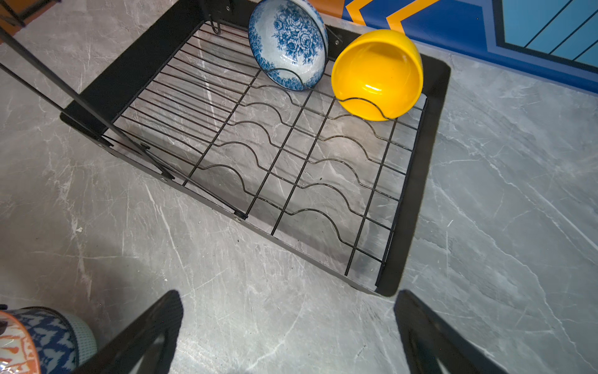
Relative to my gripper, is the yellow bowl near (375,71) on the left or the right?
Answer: right
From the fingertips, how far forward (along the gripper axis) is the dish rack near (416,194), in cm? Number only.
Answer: 12.4
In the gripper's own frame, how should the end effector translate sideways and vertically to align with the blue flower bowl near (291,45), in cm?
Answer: right by 0.4, up by 11.7
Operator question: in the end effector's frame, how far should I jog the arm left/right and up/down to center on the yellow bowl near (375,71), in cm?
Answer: right by 11.9, up by 8.4
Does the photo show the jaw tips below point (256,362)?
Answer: no
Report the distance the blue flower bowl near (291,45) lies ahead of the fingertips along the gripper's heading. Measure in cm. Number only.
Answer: 31.9
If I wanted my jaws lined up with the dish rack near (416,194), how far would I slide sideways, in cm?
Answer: right by 13.1
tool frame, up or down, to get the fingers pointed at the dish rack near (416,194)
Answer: down
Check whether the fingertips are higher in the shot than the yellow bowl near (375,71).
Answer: no
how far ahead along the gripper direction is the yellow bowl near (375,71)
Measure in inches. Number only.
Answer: 10.1
